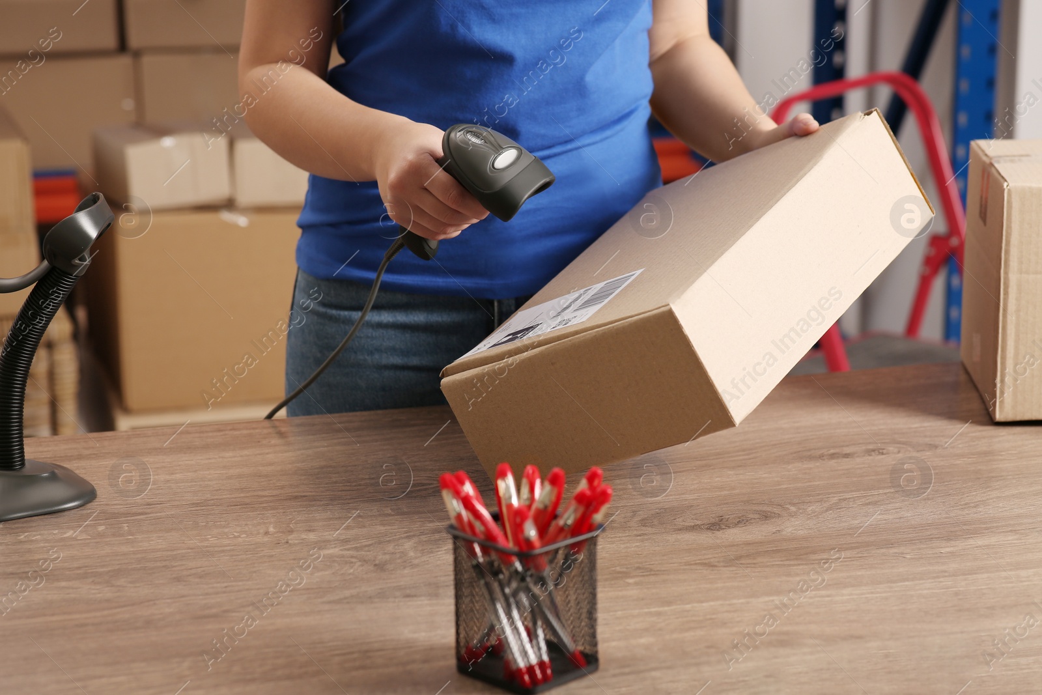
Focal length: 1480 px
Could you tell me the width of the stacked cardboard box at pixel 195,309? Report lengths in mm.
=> Around 402 millimetres, I'd say.
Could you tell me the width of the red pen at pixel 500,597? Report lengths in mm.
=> Around 10 millimetres, I'd say.
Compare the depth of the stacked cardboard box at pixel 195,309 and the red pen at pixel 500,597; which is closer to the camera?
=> The nearer one is the red pen.
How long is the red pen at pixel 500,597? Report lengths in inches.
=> I'd put the red pen at pixel 500,597 at 5.1 inches.
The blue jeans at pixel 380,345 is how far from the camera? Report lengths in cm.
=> I'd say 125.8 centimetres.
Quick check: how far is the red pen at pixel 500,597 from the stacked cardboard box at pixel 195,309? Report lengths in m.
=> The distance is about 1.598 metres.
